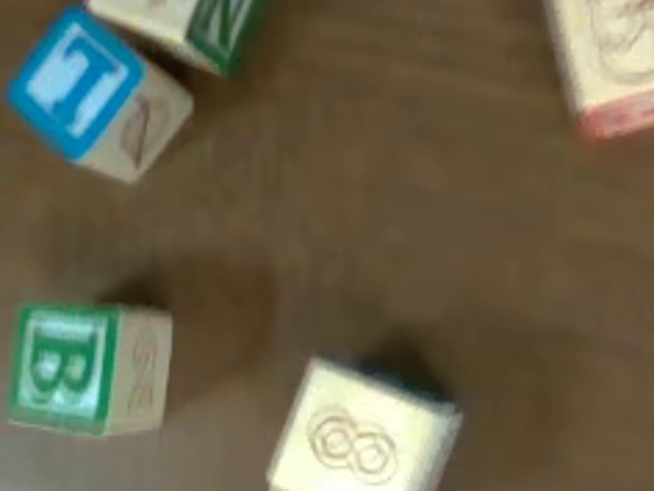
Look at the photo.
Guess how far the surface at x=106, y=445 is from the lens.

24.0 cm

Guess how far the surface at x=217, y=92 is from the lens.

24.3 cm

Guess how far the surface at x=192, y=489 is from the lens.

23.2 cm

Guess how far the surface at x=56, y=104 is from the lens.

22.0 cm

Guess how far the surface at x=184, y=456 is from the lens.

23.4 cm

